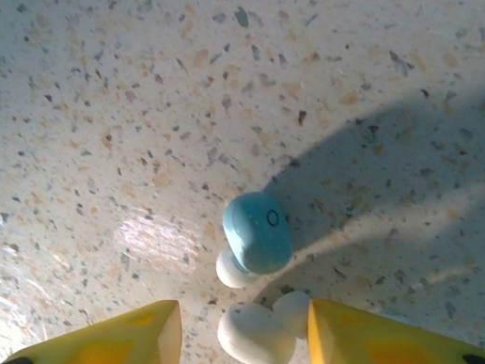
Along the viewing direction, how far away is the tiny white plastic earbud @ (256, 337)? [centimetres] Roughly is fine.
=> 10 cm.
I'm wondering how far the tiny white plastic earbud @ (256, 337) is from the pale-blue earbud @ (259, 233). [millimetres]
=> 29 mm.
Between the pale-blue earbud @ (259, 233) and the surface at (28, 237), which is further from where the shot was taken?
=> The surface at (28, 237).
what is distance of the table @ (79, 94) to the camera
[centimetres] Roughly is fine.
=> 11 cm.
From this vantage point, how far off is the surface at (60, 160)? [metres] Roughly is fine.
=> 0.11 m.
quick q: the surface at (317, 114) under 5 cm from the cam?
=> No.
